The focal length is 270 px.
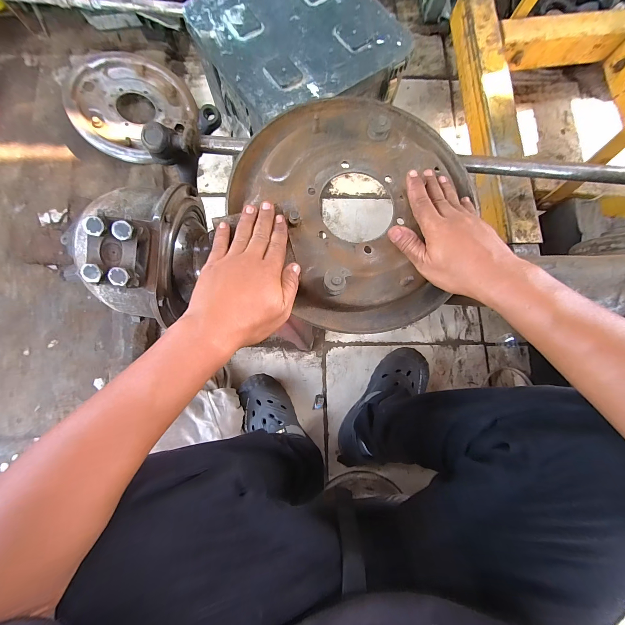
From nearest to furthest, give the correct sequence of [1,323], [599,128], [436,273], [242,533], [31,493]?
[31,493] → [242,533] → [436,273] → [1,323] → [599,128]

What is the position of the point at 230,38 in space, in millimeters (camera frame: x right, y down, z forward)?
(-165, -548, 533)

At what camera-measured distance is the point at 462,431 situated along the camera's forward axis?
1.080 ft

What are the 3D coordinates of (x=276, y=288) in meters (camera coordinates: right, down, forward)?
(-0.035, -0.023, 0.260)

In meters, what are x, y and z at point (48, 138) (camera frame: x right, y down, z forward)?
(-0.685, -0.451, 0.691)

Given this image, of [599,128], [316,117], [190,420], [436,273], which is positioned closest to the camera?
[436,273]

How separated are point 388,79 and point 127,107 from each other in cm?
65.5

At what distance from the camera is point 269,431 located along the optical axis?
0.535 metres

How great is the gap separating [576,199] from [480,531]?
2.221 ft

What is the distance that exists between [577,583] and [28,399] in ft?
3.022

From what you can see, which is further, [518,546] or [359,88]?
[359,88]

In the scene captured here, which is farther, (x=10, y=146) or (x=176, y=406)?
(x=10, y=146)

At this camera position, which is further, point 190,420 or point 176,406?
point 190,420

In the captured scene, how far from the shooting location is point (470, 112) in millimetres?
639

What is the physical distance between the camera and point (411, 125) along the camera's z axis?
0.358 metres

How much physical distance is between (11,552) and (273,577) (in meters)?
0.190

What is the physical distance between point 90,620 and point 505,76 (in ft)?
3.360

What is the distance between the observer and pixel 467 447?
1.044ft

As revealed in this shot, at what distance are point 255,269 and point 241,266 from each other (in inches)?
0.53

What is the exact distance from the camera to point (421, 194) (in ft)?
0.999

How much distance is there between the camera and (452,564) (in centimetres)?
26.5

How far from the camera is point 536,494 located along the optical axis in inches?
9.50

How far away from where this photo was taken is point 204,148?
361 millimetres
